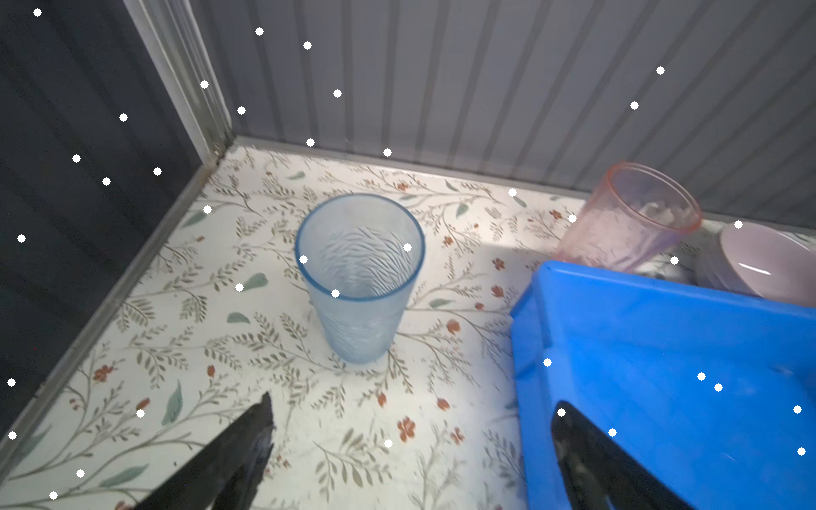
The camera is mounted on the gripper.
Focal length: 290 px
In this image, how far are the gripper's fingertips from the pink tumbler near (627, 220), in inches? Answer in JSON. {"answer_in": 10.4}
